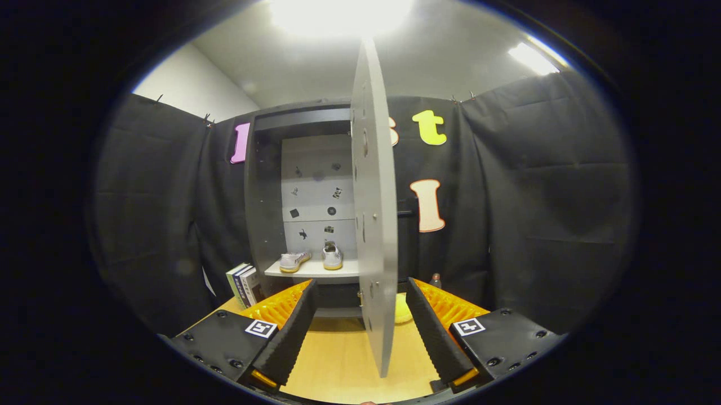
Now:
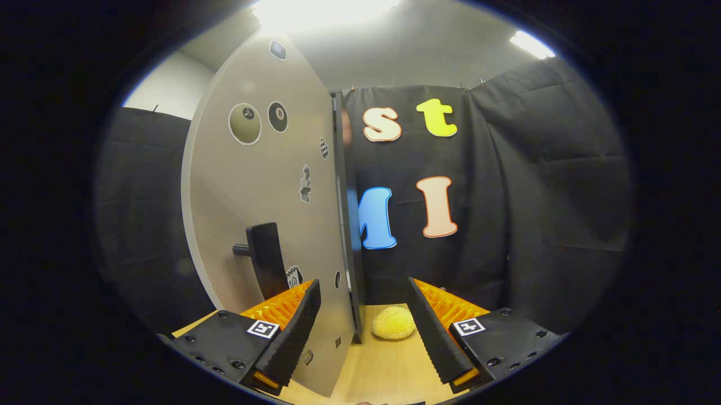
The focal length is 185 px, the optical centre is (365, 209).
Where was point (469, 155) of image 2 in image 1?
[456, 161]
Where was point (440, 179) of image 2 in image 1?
[430, 182]
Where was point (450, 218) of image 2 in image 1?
[438, 215]
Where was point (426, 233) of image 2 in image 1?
[417, 228]
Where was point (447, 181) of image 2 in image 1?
[436, 183]
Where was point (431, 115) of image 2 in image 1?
[424, 125]
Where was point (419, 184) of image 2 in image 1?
[412, 186]
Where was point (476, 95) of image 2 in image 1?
[465, 108]
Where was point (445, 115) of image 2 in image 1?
[437, 125]
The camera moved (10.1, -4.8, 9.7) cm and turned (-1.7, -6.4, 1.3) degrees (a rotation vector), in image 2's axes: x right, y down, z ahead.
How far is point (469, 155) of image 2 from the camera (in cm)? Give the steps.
Same point in image 1: (456, 161)
Lens distortion: too large to triangulate
Depth by eye ≈ 74.8 cm
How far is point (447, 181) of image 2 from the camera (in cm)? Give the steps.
Same point in image 1: (436, 183)
Lens distortion: too large to triangulate
Depth by eye ≈ 77.0 cm
